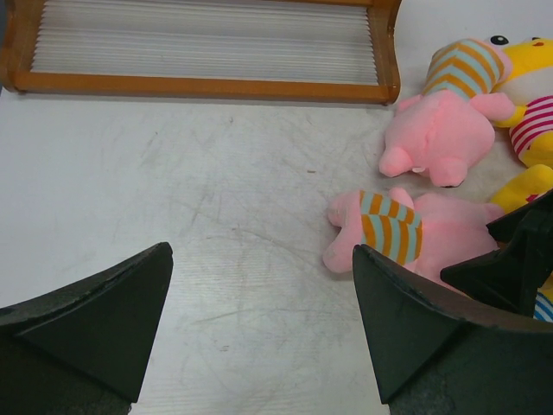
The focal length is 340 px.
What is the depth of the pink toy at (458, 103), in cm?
40.2
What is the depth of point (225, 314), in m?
0.369
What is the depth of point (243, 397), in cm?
34.6
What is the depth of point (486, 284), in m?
0.283
